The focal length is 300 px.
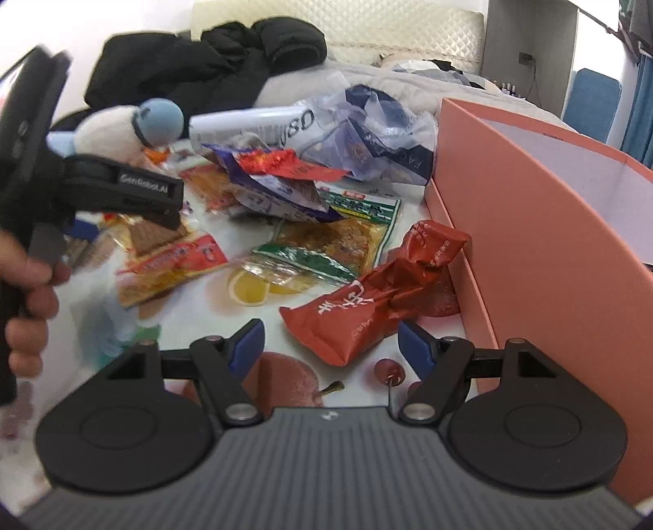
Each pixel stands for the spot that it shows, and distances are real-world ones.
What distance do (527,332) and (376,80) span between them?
0.596m

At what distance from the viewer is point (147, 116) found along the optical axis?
0.290 m

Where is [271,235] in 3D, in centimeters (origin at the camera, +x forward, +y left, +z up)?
(26.3, 5.2, 1.6)

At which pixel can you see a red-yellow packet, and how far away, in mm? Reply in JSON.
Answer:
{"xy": [172, 265], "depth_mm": 222}

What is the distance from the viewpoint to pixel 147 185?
0.164 m

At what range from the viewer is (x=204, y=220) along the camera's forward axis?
0.912 feet

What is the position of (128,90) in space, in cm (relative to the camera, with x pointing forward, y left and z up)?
(43.1, 39.8, 32.0)

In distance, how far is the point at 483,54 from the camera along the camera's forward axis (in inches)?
56.22

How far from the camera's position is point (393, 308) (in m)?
0.185

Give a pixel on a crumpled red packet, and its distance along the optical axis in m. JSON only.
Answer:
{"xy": [380, 294], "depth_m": 0.187}

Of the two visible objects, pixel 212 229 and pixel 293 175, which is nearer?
pixel 293 175

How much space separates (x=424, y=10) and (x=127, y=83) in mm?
1714

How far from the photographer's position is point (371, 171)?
31.5cm

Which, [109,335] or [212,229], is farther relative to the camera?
[212,229]

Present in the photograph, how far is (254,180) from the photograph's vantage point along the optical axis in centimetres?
21.8

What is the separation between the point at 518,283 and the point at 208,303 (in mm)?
190

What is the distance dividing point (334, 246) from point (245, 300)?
8.6 cm

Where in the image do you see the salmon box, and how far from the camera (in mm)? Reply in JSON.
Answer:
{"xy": [531, 253], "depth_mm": 115}

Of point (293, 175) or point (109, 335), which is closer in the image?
point (109, 335)

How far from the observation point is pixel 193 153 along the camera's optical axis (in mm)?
425
